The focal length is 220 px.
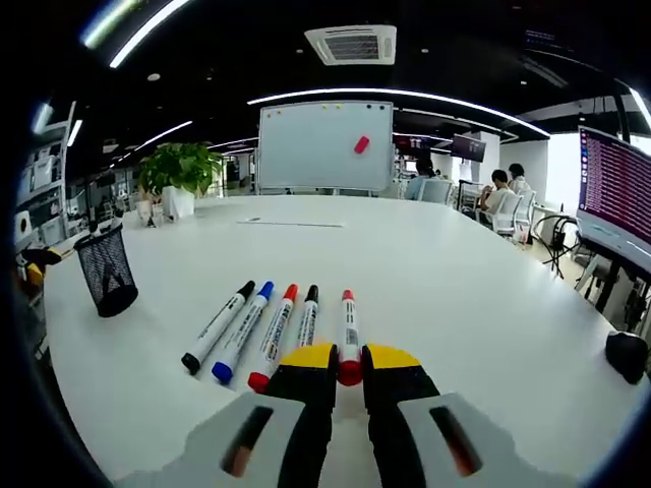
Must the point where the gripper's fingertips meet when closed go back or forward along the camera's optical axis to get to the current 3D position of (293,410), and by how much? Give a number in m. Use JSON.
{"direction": "back", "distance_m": 0.077}

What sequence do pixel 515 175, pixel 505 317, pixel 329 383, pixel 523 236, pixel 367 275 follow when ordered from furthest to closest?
pixel 523 236 > pixel 515 175 > pixel 367 275 > pixel 505 317 > pixel 329 383

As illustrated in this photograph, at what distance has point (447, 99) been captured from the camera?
3.020 meters

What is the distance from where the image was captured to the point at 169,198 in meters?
0.584

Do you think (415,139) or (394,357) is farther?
(415,139)

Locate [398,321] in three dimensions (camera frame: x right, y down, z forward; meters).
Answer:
(0.053, 0.070, 0.190)

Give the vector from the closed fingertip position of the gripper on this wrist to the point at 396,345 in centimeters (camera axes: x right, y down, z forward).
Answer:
(3.4, 2.5, 3.3)

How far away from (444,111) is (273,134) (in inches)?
197.68

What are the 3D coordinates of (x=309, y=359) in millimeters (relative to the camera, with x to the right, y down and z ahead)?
(-14, 50, 87)

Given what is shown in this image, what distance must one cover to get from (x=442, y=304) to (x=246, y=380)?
0.204 meters

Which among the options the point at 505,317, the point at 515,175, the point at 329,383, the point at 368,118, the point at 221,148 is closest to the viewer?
the point at 329,383

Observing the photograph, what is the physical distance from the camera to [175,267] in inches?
10.69

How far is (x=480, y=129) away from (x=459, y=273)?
6994mm

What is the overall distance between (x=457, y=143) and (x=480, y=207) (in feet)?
3.456

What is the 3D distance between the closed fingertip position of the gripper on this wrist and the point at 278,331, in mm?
71

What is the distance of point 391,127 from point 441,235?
3.205 feet

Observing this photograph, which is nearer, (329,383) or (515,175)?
(329,383)

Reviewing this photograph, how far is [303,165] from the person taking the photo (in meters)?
1.318

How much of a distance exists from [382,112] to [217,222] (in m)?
1.130

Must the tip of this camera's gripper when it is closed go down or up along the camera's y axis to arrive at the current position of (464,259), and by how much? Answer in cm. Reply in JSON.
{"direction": "up", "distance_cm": 3.5}

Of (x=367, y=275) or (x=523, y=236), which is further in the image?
(x=523, y=236)

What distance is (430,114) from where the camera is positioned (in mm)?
4378

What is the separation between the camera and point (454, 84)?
2.650 meters

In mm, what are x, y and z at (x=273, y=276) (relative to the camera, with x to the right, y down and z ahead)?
(-90, 37, 269)

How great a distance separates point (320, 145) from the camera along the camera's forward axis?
1252mm

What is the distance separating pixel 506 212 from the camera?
88.47 inches

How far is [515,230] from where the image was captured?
242.8 cm
